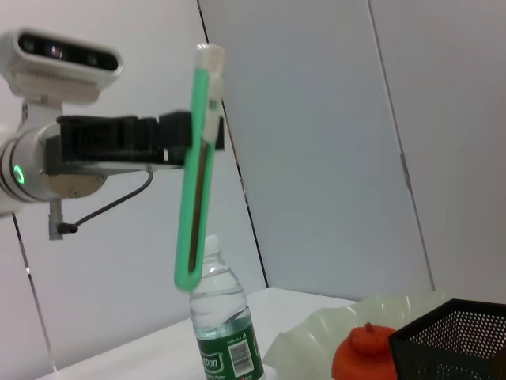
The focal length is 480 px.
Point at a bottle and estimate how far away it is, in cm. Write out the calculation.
Pixel: (224, 329)
Endpoints: (191, 317), (247, 304)
Size in pixels = sqrt((247 - 191)^2 + (317 - 304)^2) = 57 px
Real size ≈ 5.8 cm
Distance from the camera = focal length * real size / size in pixels = 480 * 5.8 / 57 = 48.8 cm
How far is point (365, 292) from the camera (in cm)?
73.1
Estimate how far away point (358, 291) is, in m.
0.744
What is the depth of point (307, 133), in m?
0.760
